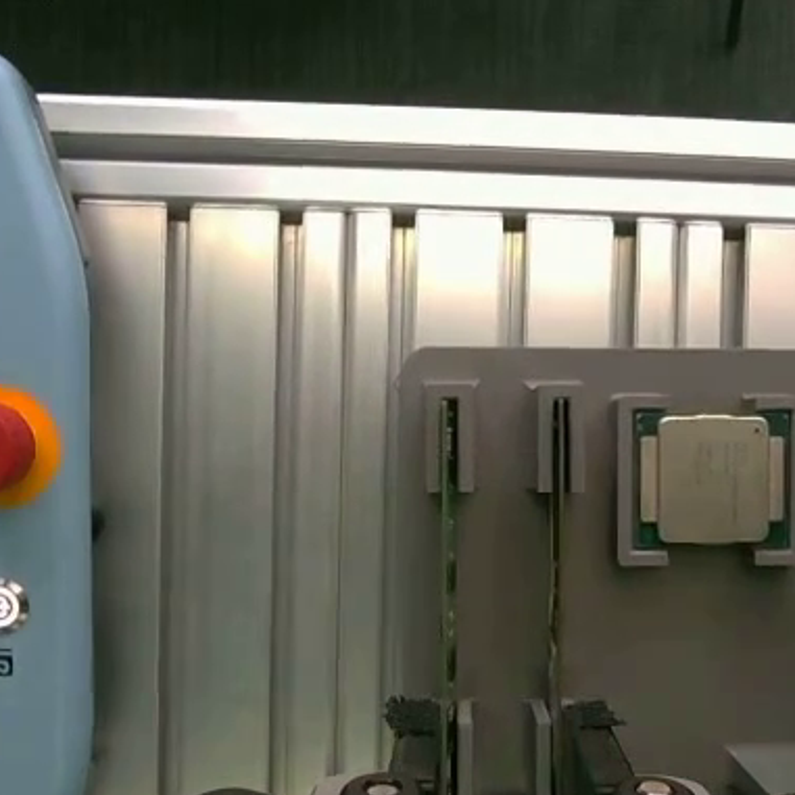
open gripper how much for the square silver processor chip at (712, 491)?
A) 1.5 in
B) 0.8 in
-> A
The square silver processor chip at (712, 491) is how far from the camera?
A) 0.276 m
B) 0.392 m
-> A
